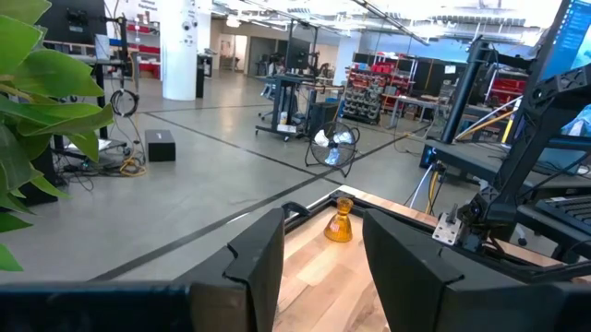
Q: I'd like to know which is nearer the camera: the spot at (181, 62) or the spot at (115, 168). Answer in a sentence.
A: I'd say the spot at (115, 168).
Q: Is the spot at (107, 219) at less than 1 metre from the camera? Reply YES or NO.
A: NO.
Q: How far off is the spot at (220, 42) from the spot at (161, 171)? Answer in a sentence.
A: My estimate is 3.87 metres.
Q: Relative to the camera, is the spot at (456, 27) farther off than the spot at (161, 171)? Reply YES or NO.
A: YES.
